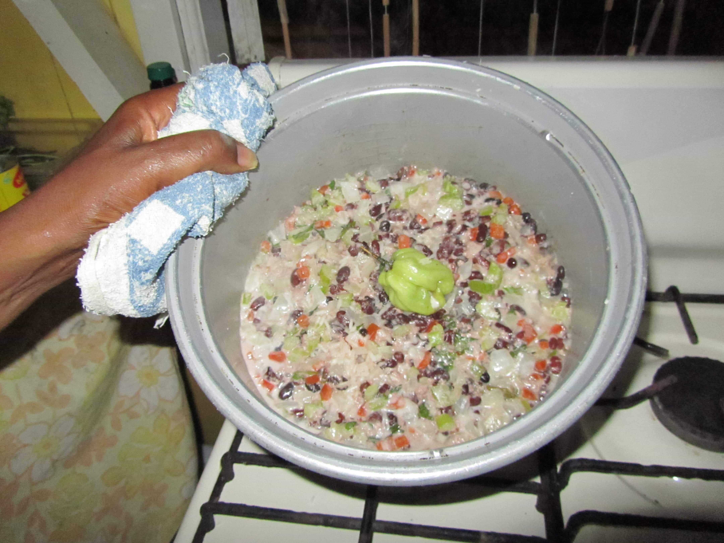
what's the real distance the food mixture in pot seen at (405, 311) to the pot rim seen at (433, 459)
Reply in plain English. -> The distance is about 14.5 centimeters.
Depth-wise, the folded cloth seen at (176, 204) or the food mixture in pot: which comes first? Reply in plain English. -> That's the folded cloth.
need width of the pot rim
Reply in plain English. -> About 23.3 centimeters.
